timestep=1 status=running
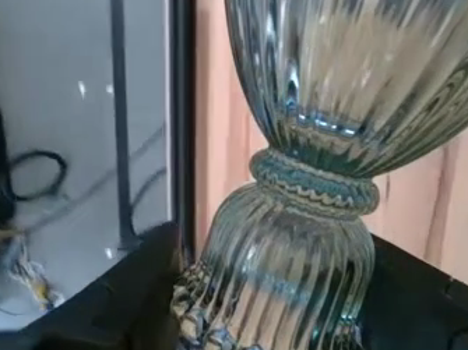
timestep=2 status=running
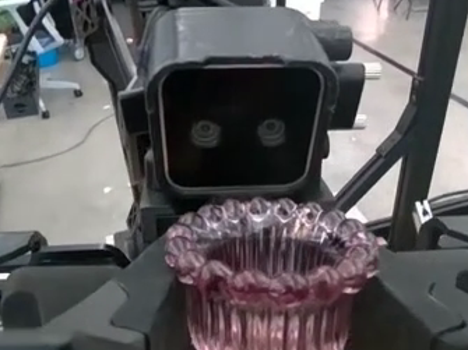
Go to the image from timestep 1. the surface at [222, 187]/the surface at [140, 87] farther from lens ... The surface at [140, 87]
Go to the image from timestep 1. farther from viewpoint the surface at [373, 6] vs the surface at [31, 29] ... The surface at [31, 29]
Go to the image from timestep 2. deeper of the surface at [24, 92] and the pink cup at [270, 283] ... The surface at [24, 92]
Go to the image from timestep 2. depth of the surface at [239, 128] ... 117 mm
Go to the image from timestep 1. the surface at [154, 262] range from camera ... 81 mm
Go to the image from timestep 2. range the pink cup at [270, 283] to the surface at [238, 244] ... 13 mm
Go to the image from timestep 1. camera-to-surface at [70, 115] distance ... 1880 mm
